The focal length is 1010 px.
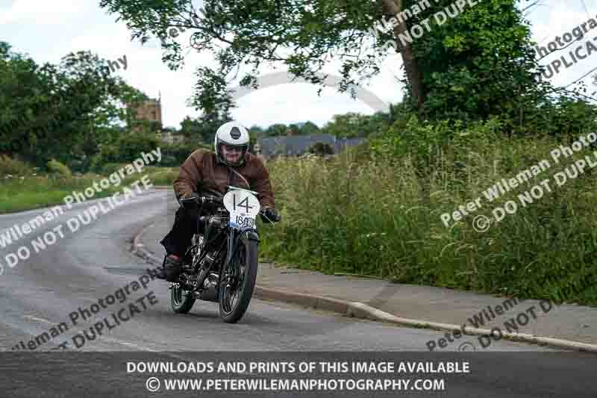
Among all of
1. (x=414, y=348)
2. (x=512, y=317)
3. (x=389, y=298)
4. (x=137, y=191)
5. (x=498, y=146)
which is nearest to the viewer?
(x=414, y=348)

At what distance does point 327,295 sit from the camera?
1338 cm

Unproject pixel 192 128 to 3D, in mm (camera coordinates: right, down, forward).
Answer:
(-8072, -5420, 77250)

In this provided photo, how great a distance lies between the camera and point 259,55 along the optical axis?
22.9 metres

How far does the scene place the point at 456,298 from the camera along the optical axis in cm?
1272

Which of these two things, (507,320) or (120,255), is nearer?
(507,320)

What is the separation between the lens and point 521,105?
21547 mm

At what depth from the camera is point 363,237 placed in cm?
1595

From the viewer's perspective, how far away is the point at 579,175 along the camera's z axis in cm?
1355

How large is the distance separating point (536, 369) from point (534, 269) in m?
4.77

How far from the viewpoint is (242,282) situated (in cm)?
1042

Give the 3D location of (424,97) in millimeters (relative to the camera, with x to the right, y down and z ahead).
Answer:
(2867, -2301, 22906)

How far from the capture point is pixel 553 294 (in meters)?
12.1

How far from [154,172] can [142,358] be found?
6963cm

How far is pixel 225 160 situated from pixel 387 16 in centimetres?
1144

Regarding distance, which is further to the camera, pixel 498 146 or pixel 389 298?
pixel 498 146

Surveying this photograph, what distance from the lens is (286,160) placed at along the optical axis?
70.4ft

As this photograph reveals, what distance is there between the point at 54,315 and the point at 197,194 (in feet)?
7.62

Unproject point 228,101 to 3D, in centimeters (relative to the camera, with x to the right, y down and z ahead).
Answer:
(-165, -231, 2388)

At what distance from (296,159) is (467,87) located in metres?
4.15

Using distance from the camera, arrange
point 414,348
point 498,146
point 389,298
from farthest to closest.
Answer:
1. point 498,146
2. point 389,298
3. point 414,348

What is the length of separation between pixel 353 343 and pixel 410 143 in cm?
1119

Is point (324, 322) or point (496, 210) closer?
point (324, 322)
